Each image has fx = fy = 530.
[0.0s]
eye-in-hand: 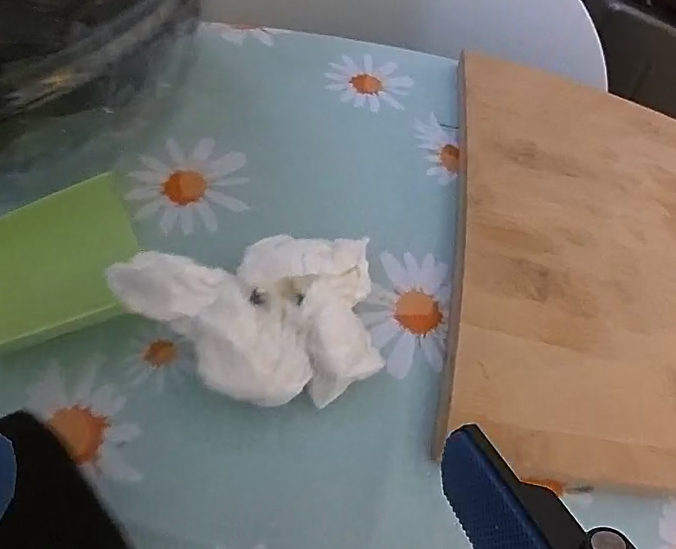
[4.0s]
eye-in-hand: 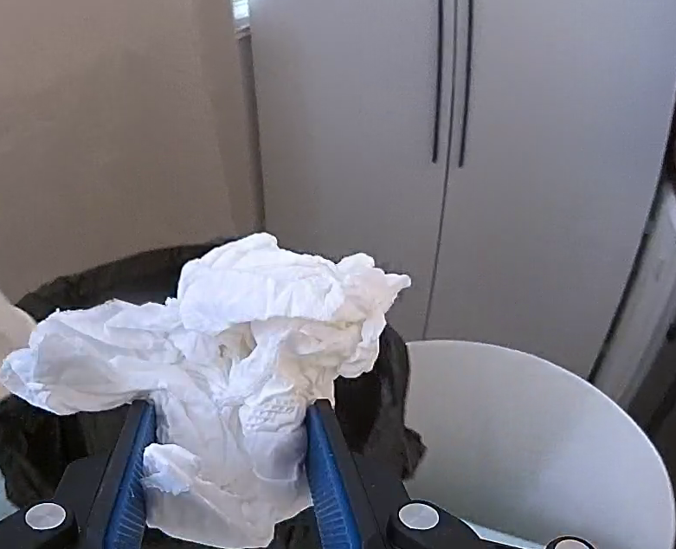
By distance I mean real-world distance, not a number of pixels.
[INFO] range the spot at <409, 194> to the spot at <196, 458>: 123.2 cm.
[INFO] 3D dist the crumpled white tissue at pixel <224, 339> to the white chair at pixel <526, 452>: 42.2 cm.
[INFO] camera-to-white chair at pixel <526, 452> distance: 45.6 cm.
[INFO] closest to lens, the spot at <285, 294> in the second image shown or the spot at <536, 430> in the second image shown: The spot at <285, 294> in the second image shown.
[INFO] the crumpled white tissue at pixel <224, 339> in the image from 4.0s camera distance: 11.8 cm.
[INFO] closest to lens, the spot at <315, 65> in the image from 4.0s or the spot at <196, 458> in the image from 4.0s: The spot at <196, 458> in the image from 4.0s.
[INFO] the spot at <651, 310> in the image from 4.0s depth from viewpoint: 103.1 cm.
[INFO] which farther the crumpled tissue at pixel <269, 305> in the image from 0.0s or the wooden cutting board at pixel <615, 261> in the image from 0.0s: The wooden cutting board.
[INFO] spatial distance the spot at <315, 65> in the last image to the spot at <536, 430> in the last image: 99.9 cm.
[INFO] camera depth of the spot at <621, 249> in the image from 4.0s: 114.0 cm.
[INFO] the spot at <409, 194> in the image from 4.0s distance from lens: 129.6 cm.
